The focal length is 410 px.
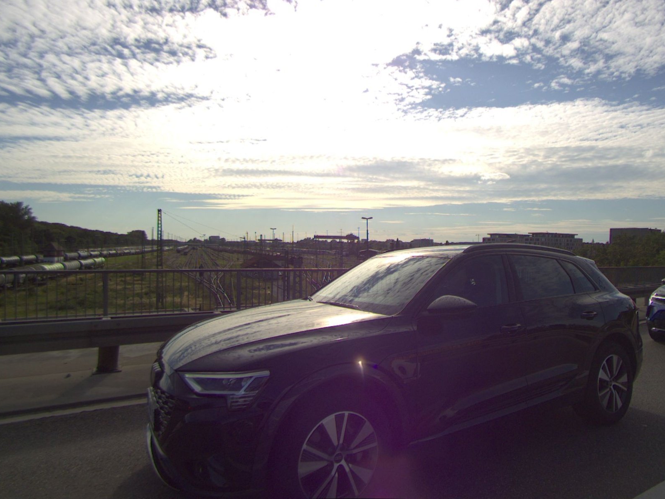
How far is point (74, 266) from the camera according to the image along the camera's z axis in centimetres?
735

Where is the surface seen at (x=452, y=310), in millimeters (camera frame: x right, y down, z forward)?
(777, 374, 2593)

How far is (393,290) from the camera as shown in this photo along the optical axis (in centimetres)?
454

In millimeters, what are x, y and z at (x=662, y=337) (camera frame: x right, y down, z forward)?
(6238, 1599, 7338)

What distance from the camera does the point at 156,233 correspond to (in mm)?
56930

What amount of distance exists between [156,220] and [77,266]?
5341cm

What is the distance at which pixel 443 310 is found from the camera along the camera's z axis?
263 centimetres

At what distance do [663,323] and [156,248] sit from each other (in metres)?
58.0

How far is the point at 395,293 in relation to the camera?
14.7ft

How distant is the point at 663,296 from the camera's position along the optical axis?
22.5 ft

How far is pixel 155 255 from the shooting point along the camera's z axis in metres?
57.0

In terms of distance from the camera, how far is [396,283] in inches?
179

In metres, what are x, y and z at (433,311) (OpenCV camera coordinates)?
(0.67, 0.39, 2.64)

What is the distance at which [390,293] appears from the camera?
15.1 feet
